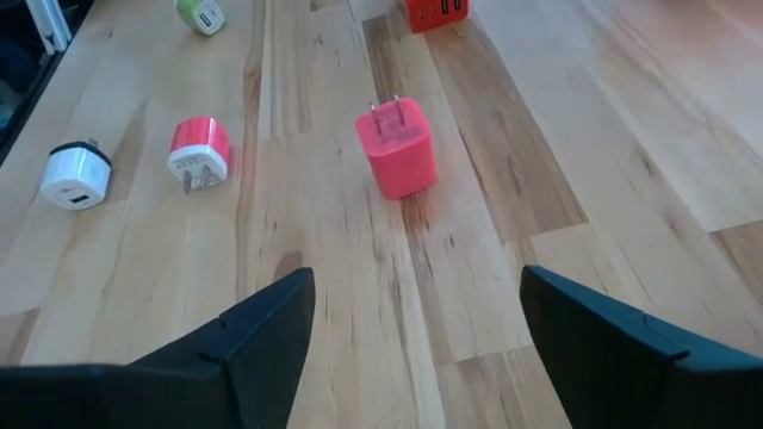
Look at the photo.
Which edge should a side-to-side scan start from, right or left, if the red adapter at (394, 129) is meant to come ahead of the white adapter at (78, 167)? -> right
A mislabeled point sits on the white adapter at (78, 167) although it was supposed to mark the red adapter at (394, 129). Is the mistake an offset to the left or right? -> left
